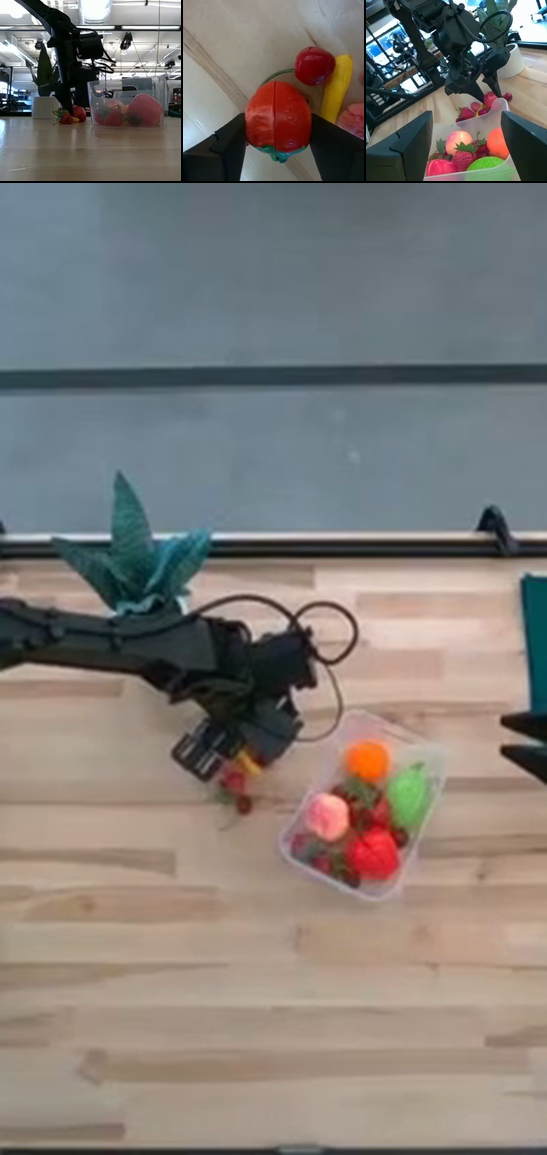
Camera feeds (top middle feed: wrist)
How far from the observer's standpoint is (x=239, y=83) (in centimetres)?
12.4

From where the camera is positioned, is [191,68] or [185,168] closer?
[185,168]

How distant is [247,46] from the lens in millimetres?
116

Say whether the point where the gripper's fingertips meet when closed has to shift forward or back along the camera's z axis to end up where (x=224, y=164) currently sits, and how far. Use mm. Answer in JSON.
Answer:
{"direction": "back", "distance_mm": 52}

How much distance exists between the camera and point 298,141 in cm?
8.8

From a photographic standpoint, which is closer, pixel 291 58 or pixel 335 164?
pixel 335 164

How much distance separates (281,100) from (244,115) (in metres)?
0.026

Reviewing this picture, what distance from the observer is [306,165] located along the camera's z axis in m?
0.135

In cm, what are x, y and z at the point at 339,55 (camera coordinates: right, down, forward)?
(4.2, -2.3, 10.8)

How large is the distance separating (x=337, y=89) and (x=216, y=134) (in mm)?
75

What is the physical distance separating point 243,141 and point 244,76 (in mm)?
52

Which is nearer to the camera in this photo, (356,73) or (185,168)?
(185,168)

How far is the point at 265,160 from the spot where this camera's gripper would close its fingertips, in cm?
5.2

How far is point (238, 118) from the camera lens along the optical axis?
3.69 inches

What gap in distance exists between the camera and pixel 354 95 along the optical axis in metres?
0.113

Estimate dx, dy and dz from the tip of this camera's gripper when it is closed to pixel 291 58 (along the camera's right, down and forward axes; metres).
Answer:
(0.010, -0.042, 0.004)

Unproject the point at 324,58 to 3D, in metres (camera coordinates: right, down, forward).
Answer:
(0.029, -0.018, 0.096)

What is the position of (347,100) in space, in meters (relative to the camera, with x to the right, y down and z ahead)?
(0.050, 0.007, 0.114)

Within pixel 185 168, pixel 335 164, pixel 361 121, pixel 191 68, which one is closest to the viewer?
pixel 185 168

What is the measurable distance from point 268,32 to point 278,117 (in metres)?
0.060

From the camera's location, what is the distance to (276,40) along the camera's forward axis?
0.112m

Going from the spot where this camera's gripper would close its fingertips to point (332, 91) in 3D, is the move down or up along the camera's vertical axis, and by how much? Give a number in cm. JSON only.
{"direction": "up", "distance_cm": 1.9}

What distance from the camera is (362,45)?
10.5 cm

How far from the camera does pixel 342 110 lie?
115 millimetres

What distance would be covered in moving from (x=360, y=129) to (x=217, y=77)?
0.346 feet

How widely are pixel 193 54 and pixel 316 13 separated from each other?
0.095 metres

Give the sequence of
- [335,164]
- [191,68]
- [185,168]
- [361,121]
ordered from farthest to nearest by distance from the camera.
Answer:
1. [191,68]
2. [361,121]
3. [335,164]
4. [185,168]
